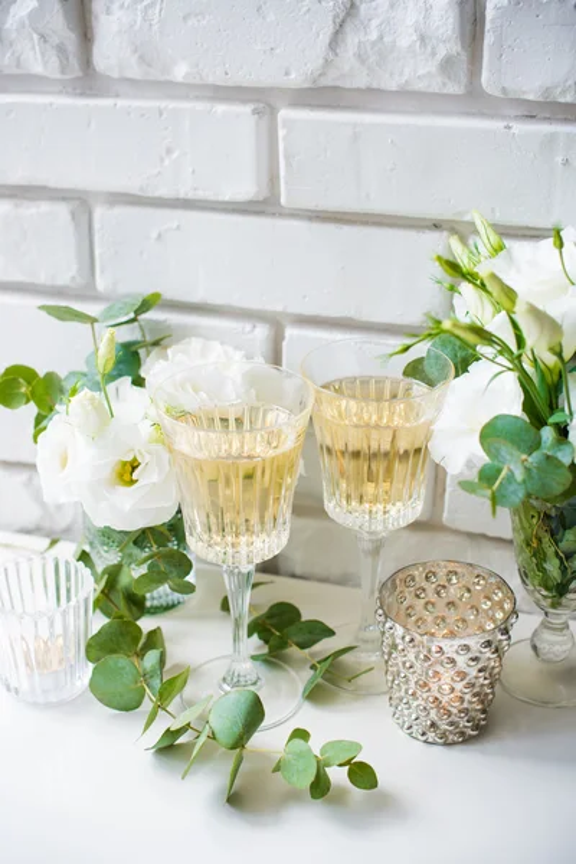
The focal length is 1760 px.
The glass votive holder at (444, 647), length end to end? Round it.
approx. 9 centimeters
Planning a pinch grasp on the glass votive holder at (444, 647): how wide is it? Round it.
approx. 6 centimeters
